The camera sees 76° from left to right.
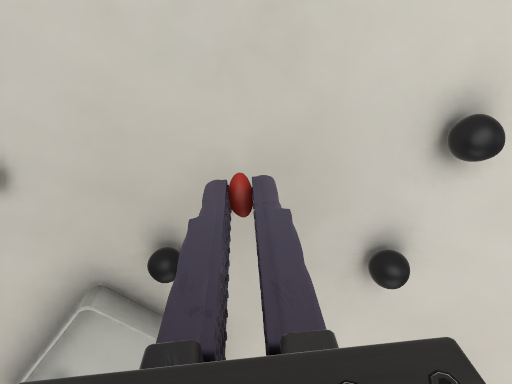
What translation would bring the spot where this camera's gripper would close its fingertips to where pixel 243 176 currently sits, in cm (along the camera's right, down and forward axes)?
(0.2, -0.8, -1.2)

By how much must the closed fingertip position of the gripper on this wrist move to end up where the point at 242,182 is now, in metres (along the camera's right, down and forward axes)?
(0.001, -0.005, -0.014)

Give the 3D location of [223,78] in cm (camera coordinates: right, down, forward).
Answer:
(-2.1, -7.3, 21.0)

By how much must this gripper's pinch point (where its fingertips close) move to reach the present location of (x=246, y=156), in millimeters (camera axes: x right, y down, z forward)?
(1, -26, 66)

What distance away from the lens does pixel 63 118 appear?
216 millimetres

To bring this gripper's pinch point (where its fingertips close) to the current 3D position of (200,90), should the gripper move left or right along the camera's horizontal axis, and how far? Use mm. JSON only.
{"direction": "left", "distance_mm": 28}

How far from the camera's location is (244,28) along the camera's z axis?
199 millimetres

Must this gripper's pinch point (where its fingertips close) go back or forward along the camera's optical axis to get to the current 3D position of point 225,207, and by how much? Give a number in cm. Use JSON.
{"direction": "back", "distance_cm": 2.9}

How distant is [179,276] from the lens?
9.8cm

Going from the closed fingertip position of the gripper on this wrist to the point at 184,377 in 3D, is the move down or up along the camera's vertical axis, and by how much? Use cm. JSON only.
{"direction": "down", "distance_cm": 3.2}

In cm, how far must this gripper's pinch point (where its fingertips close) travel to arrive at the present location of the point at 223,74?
8.7

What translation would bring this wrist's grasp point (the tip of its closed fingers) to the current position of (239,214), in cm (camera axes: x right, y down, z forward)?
(0.0, 1.0, -1.2)

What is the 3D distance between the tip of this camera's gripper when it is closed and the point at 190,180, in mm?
82

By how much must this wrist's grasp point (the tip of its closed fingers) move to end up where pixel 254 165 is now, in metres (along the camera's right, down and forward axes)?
(0.007, -0.019, 0.069)

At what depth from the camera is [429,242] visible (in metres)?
0.275

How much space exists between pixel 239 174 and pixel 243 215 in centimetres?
2.0

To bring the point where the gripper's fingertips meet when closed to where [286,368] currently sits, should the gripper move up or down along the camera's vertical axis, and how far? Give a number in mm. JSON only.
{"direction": "down", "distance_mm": 31}

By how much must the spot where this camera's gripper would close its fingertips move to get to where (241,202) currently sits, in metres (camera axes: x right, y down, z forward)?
(0.001, 0.005, -0.014)
